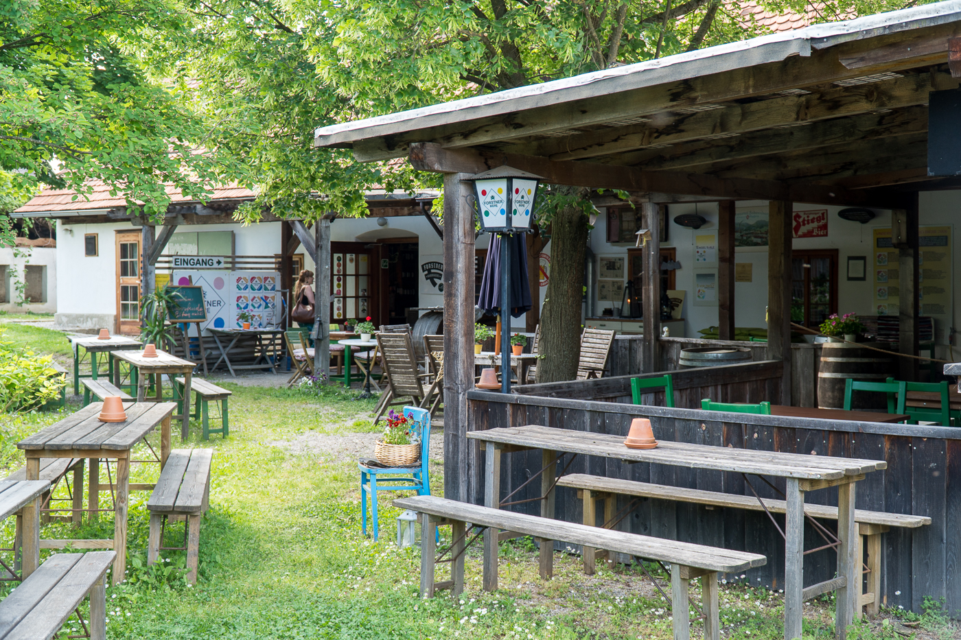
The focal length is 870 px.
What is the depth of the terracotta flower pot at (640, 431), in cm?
405.9
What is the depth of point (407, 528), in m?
5.238
